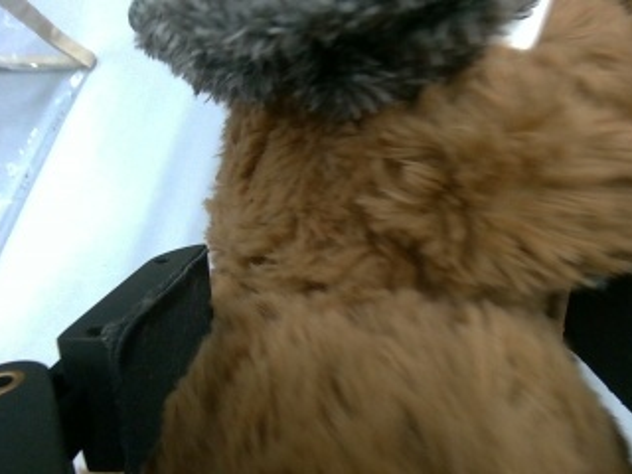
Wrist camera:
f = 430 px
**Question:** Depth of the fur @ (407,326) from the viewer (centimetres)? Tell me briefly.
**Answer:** The camera is 8.1 centimetres from the fur @ (407,326).

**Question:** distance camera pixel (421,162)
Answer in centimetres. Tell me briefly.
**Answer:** 8.3 centimetres.

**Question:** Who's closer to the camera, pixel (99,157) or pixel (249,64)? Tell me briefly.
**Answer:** Pixel (249,64) sits closer.

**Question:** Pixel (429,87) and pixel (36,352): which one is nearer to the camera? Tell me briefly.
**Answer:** Pixel (429,87) is nearer.

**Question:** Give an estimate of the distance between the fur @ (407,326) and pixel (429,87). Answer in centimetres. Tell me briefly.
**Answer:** Somewhere around 4.7 centimetres.

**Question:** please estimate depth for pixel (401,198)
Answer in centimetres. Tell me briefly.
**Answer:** It's 8.5 centimetres away.

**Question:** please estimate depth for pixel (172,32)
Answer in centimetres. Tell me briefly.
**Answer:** The depth is 10.6 centimetres.

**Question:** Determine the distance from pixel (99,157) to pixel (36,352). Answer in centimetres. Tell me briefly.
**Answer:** Roughly 10.8 centimetres.

